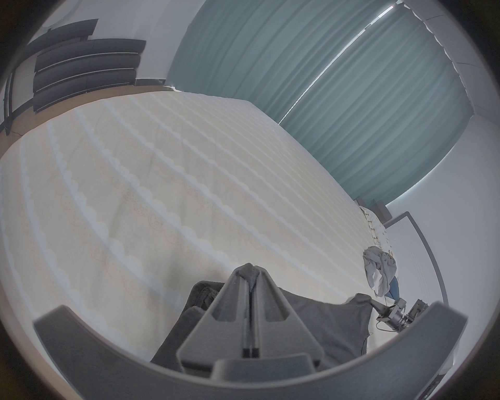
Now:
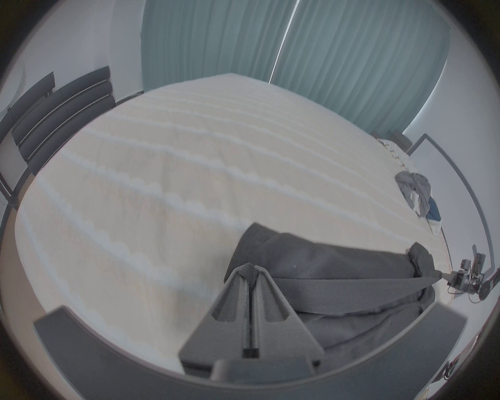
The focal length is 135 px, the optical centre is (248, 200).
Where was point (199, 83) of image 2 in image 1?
[210, 102]
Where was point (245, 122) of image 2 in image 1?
[229, 168]
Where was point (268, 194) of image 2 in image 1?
[212, 268]
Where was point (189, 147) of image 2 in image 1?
[155, 186]
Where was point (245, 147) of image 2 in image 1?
[213, 203]
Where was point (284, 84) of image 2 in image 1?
[292, 130]
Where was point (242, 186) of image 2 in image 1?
[188, 254]
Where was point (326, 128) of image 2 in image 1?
[312, 191]
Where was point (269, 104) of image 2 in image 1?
[265, 151]
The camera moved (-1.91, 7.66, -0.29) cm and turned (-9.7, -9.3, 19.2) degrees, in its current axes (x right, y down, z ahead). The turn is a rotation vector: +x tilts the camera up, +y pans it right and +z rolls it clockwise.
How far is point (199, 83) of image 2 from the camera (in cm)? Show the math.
Same point in image 1: (210, 102)
Lens distortion: too large to triangulate
Estimated depth ~ 46.7 cm
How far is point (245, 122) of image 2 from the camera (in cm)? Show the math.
Same point in image 1: (229, 168)
Lens distortion: too large to triangulate
Estimated depth ~ 29.8 cm
